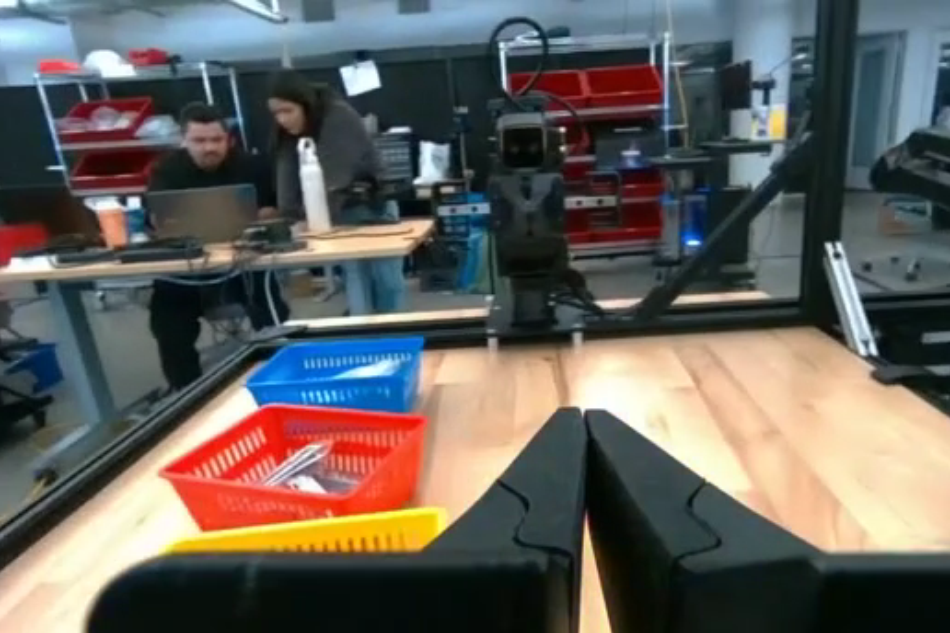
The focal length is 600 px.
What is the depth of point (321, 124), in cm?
261.6
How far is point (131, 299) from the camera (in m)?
4.329
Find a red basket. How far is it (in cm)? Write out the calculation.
Position in the image: (240, 495)
Edge pixels: (163, 477), (422, 447)
Size in the image = √((422 − 163)² + (477 − 447)²) = 261 px
Actual size ≈ 17.1 cm
Distance = focal length × actual size ÷ size in the image = 600 × 17.1 ÷ 261 = 39.3 cm
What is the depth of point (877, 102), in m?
4.229
